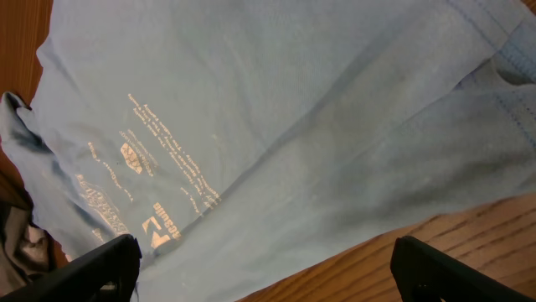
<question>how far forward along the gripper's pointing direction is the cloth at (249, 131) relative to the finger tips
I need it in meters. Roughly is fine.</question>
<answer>about 0.14 meters</answer>
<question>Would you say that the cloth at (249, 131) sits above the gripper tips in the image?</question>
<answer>yes</answer>
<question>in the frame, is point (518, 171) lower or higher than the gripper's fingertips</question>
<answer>higher</answer>
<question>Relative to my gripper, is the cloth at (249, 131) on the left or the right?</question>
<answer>left</answer>
